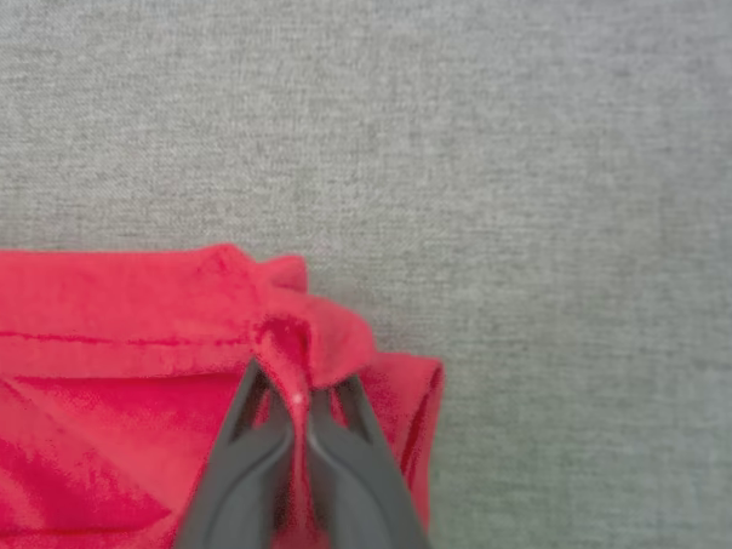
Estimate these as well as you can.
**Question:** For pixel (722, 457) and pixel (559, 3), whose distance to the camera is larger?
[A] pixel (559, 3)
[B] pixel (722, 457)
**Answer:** [A] pixel (559, 3)

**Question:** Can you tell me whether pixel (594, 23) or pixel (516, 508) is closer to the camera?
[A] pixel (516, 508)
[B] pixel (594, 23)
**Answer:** [A] pixel (516, 508)

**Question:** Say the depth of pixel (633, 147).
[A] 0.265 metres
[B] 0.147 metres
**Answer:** [B] 0.147 metres

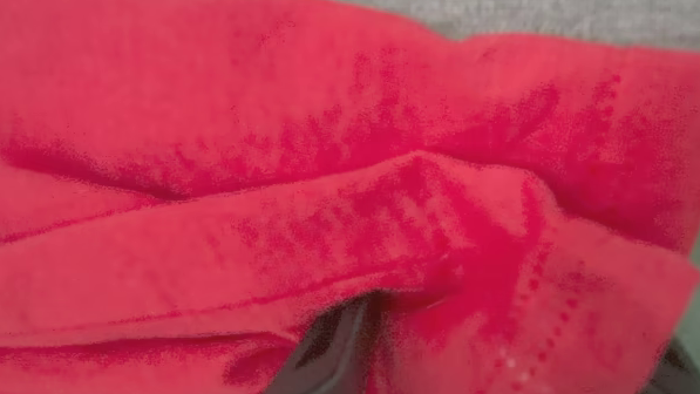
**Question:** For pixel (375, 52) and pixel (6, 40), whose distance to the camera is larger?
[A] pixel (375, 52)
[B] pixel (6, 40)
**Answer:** [B] pixel (6, 40)

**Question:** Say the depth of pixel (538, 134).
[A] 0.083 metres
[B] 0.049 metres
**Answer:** [A] 0.083 metres

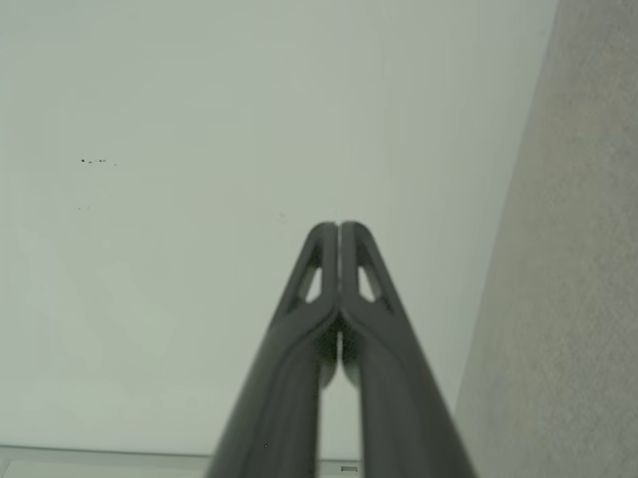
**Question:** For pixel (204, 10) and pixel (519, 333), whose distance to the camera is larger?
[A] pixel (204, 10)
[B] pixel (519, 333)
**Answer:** [A] pixel (204, 10)

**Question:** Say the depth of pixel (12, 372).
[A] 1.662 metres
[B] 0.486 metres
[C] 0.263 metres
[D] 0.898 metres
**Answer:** [D] 0.898 metres

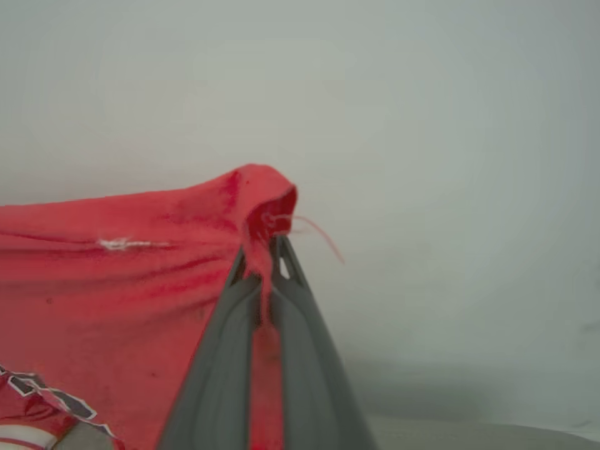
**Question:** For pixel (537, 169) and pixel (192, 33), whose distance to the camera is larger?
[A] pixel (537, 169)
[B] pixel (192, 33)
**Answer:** [A] pixel (537, 169)

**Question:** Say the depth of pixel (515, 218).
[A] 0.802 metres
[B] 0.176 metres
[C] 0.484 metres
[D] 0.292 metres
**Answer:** [D] 0.292 metres

